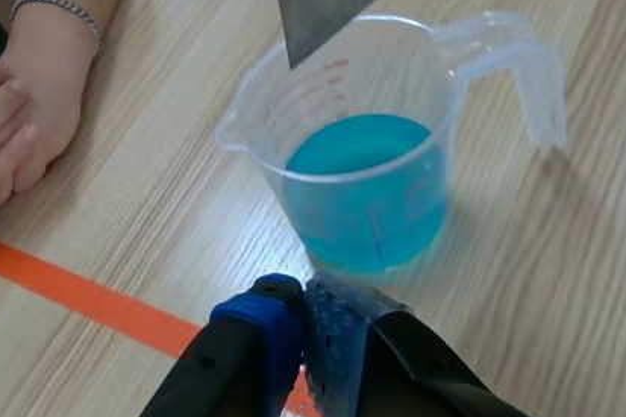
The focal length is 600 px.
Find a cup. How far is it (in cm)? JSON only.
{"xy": [373, 97], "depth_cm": 28.6}
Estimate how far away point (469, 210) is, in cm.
29.1
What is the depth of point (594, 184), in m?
0.279
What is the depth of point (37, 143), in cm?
36.2
